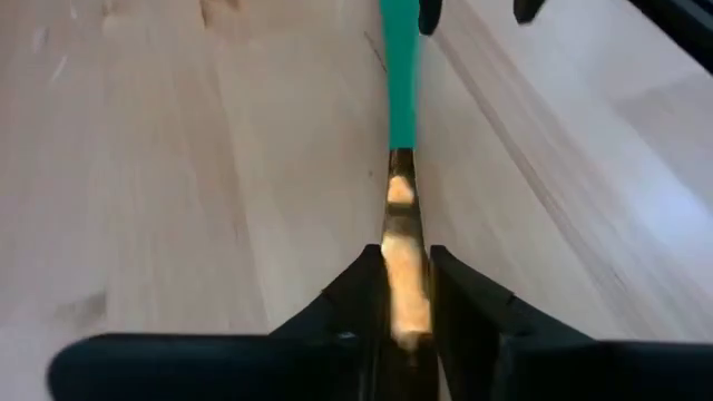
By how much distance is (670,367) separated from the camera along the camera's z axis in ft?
0.11

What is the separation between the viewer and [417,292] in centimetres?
9.3

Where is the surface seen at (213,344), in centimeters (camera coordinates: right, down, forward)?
(-1.5, 1.4, 3.6)

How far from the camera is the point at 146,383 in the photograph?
36mm

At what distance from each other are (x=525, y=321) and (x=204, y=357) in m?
0.05

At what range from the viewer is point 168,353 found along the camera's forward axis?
0.04 m

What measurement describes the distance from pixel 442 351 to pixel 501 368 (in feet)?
0.10

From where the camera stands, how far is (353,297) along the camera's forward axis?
0.07 m

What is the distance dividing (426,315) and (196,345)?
2.59 inches

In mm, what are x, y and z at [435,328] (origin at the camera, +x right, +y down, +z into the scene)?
(19, 31, 90)

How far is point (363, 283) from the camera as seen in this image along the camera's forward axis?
0.269ft

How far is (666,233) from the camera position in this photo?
12.4 centimetres

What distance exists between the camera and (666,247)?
12.2 cm

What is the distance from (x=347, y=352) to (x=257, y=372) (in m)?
0.02

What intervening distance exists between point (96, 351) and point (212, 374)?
12 millimetres

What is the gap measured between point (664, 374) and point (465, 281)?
46 millimetres

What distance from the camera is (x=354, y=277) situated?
0.09m

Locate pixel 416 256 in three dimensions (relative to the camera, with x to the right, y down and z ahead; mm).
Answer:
(15, 14, 99)
